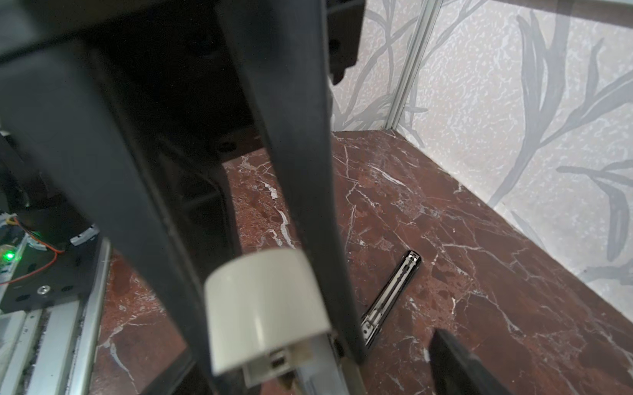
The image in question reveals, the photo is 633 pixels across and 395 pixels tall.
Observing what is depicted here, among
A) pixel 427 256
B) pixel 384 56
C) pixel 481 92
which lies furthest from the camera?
pixel 384 56

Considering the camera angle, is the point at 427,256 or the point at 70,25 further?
the point at 427,256

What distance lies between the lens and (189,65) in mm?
63

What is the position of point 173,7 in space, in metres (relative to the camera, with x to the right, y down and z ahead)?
(-0.027, -0.034, 0.050)

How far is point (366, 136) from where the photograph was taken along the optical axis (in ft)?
2.446

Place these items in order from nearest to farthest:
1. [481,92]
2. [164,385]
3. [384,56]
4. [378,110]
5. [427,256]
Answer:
[164,385] → [427,256] → [481,92] → [384,56] → [378,110]

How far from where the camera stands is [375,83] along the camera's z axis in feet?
2.533

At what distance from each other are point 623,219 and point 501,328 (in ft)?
1.004

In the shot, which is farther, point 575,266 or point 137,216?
point 575,266

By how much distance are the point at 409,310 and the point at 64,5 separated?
1.293 ft

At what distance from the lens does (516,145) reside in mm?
559

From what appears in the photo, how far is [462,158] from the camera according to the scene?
0.674 m

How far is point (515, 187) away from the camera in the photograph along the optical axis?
57.0 cm

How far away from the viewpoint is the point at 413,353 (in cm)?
31.2

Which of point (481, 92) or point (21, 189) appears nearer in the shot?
point (21, 189)

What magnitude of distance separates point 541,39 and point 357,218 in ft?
1.628

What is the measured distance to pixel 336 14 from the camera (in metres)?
0.074

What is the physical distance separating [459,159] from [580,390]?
0.490 metres

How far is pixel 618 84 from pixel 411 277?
0.465m

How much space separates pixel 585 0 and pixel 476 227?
1.352 feet

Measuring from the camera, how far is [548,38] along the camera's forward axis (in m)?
0.486

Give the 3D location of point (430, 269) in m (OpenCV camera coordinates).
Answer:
(0.183, 0.109, 0.414)

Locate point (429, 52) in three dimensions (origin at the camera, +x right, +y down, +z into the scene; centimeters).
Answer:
(32.2, -38.7, 72.2)
